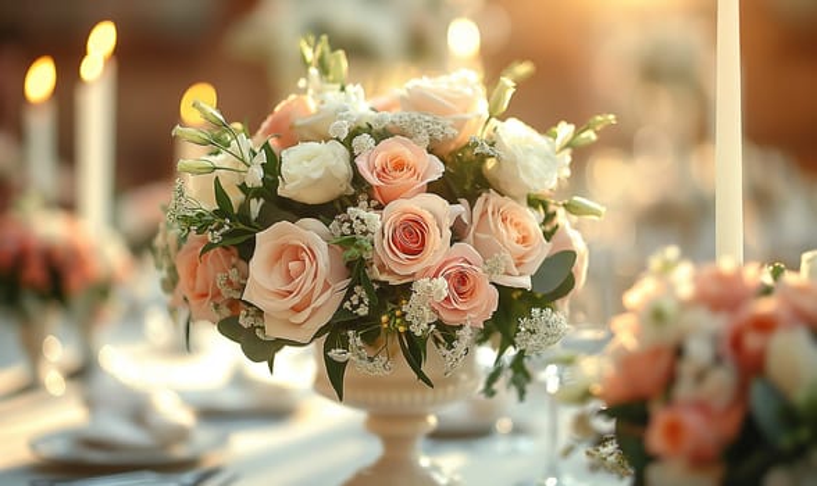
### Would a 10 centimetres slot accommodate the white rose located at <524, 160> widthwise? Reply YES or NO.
YES

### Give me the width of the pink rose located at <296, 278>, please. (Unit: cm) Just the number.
6.4

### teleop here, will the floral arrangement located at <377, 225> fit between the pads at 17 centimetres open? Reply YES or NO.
NO

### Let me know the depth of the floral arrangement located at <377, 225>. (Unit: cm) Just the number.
105.7

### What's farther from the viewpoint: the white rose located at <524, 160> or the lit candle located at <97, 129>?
lit candle

